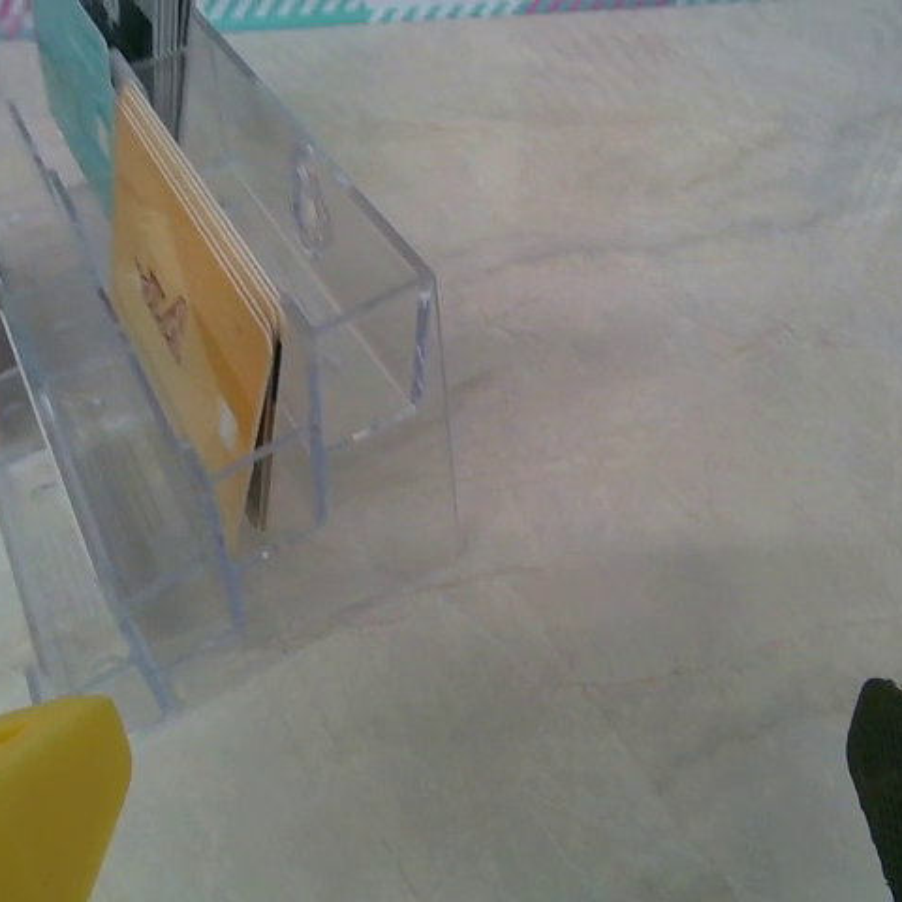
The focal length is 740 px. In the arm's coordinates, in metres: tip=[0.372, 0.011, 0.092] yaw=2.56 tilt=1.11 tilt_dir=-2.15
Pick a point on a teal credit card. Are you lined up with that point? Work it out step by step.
Teal credit card: at (74, 57)
Going straight down, the gripper lands at: (498, 846)
Gap right in the picture: about -0.110 m
Gap up in the picture: about 0.176 m
Picture right, in the arm's axes = (cos(yaw), sin(yaw)) = (cos(2.56), sin(2.56)) = (-0.836, 0.549)
Picture up, in the arm's axes = (-sin(yaw), cos(yaw)) = (-0.549, -0.836)
Move = gap right * picture right + gap up * picture up = -0.110 * (-0.836, 0.549) + 0.176 * (-0.549, -0.836) = (-0.005, -0.208) m
Target = tip + move = (0.372, 0.011) + (-0.005, -0.208) = (0.367, -0.197) m
Distance to move = sqrt((-0.005)^2 + (-0.208)^2) = 0.208 m
Lined up (within 0.02 m)? 0.208 >= 0.02, so no
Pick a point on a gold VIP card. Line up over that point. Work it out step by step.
Gold VIP card: at (196, 327)
Going straight down, the gripper lands at: (498, 846)
Gap right in the picture: about -0.055 m
Gap up in the picture: about 0.076 m
Picture right, in the arm's axes = (cos(yaw), sin(yaw)) = (cos(2.56), sin(2.56)) = (-0.836, 0.549)
Picture up, in the arm's axes = (-sin(yaw), cos(yaw)) = (-0.549, -0.836)
Move = gap right * picture right + gap up * picture up = -0.055 * (-0.836, 0.549) + 0.076 * (-0.549, -0.836) = (0.004, -0.094) m
Target = tip + move = (0.372, 0.011) + (0.004, -0.094) = (0.376, -0.083) m
Distance to move = sqrt(0.004^2 + (-0.094)^2) = 0.094 m
Lined up to begin with (within 0.02 m)? 0.094 >= 0.02, so no
